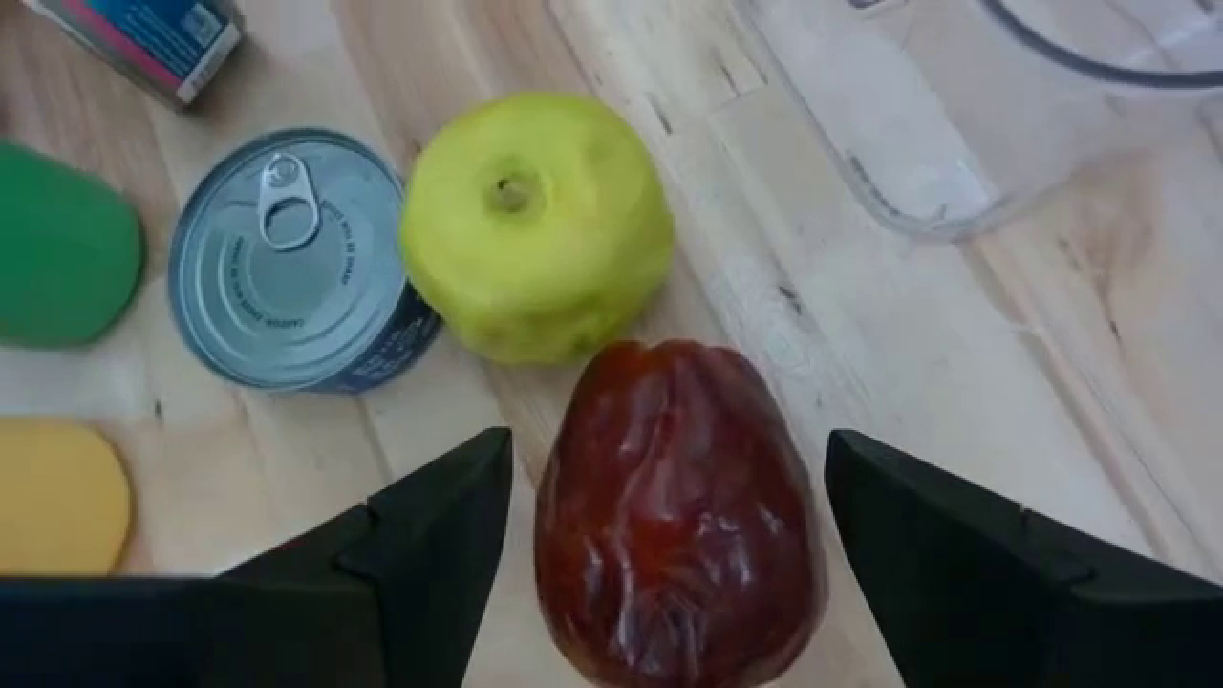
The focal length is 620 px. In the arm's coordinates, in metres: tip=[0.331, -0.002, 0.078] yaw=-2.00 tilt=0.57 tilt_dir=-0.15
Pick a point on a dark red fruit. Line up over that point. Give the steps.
Dark red fruit: pixel (673, 515)
Where the gripper would land: (680, 455)
Gap right in the image ≈ -0.001 m
Gap up in the image ≈ -0.012 m
Image right, in the arm's axes = (cos(yaw), sin(yaw)) = (cos(-2.00), sin(-2.00)) = (-0.416, -0.909)
Image up, in the arm's axes = (-sin(yaw), cos(yaw)) = (0.909, -0.416)
Move = gap right × image right + gap up × image up = -0.001 × (-0.416, -0.909) + (-0.012) × (0.909, -0.416) = (-0.010, 0.006) m
Target = tip + move = (0.331, -0.002) + (-0.010, 0.006) = (0.321, 0.004) m
Length of the move = √((-0.010)² + 0.006²) = 0.012 m
Lined up already (within 0.02 m)? 0.012 < 0.02, so yes
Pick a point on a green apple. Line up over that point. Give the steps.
Green apple: pixel (537, 228)
Where the gripper would land: (680, 455)
Gap right in the image ≈ -0.034 m
Gap up in the image ≈ 0.055 m
Image right, in the arm's axes = (cos(yaw), sin(yaw)) = (cos(-2.00), sin(-2.00)) = (-0.416, -0.909)
Image up, in the arm's axes = (-sin(yaw), cos(yaw)) = (0.909, -0.416)
Move = gap right × image right + gap up × image up = -0.034 × (-0.416, -0.909) + 0.055 × (0.909, -0.416) = (0.064, 0.008) m
Target = tip + move = (0.331, -0.002) + (0.064, 0.008) = (0.395, 0.006) m
Length of the move = √(0.064² + 0.008²) = 0.064 m
Lined up already (within 0.02 m)? 0.064 ≥ 0.02, so no
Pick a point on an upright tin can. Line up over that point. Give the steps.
Upright tin can: pixel (293, 258)
Where the gripper would land: (680, 455)
Gap right in the image ≈ -0.126 m
Gap up in the image ≈ 0.063 m
Image right, in the arm's axes = (cos(yaw), sin(yaw)) = (cos(-2.00), sin(-2.00)) = (-0.416, -0.909)
Image up, in the arm's axes = (-sin(yaw), cos(yaw)) = (0.909, -0.416)
Move = gap right × image right + gap up × image up = -0.126 × (-0.416, -0.909) + 0.063 × (0.909, -0.416) = (0.110, 0.088) m
Target = tip + move = (0.331, -0.002) + (0.110, 0.088) = (0.441, 0.086) m
Length of the move = √(0.110² + 0.088²) = 0.141 m
Lined up already (within 0.02 m)? 0.141 ≥ 0.02, so no
